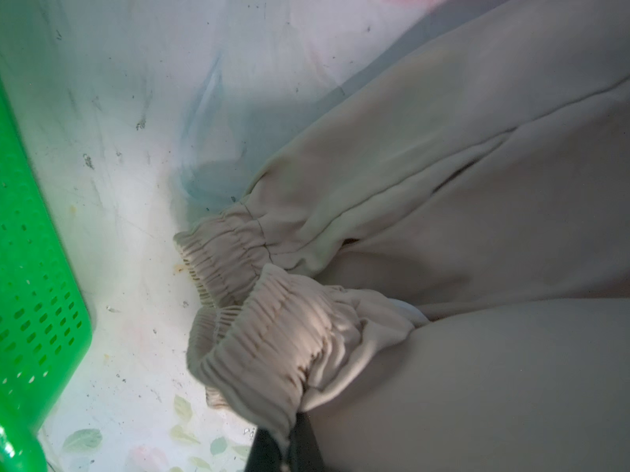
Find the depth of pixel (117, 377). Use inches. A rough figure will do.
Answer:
8 inches.
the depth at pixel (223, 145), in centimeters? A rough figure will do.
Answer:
15 centimeters.
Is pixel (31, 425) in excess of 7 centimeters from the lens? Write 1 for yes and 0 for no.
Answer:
1
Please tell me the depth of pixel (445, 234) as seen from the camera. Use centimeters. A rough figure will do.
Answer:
16 centimeters.
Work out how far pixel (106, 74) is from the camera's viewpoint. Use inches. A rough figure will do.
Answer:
5 inches.
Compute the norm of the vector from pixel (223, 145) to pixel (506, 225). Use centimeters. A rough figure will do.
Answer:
17 centimeters.
